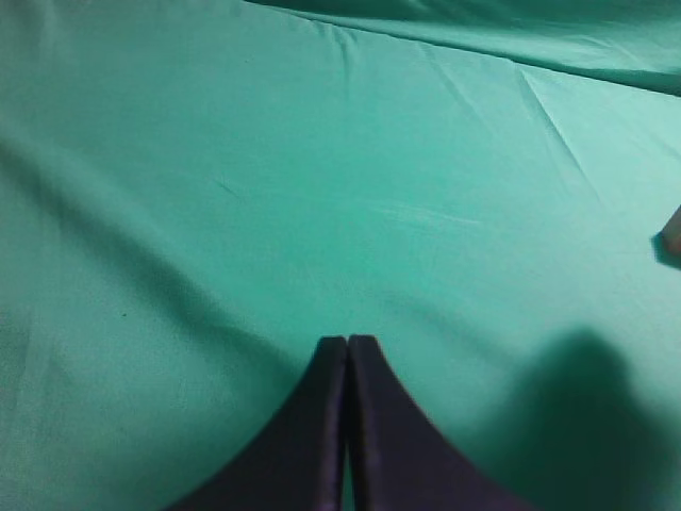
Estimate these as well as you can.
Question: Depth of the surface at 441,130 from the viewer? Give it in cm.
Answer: Estimated at 40.1 cm.

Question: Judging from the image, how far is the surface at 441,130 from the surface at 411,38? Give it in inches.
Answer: That's roughly 5.9 in.

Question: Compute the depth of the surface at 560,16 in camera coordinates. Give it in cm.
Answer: It's 50.6 cm away.

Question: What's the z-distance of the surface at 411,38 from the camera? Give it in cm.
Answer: I'd say 50.3 cm.

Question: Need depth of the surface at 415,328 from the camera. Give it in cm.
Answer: Its depth is about 26.4 cm.

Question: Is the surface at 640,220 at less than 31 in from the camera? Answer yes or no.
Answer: Yes

